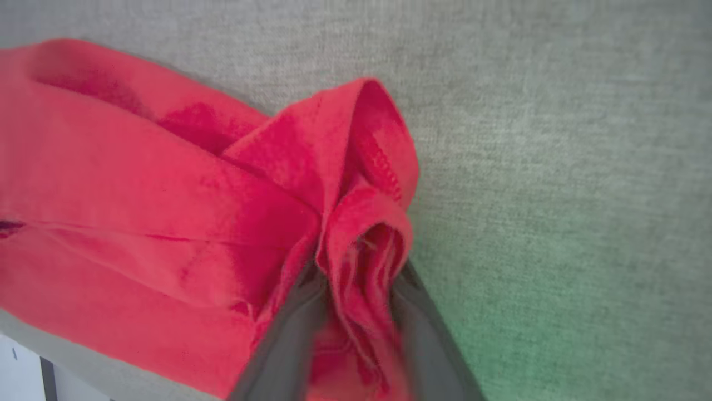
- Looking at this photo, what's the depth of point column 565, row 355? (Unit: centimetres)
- About 8.3 cm.
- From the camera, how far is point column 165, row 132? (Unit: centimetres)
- About 8.6 cm.
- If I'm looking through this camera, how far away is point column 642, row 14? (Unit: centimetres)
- About 6.5 cm.
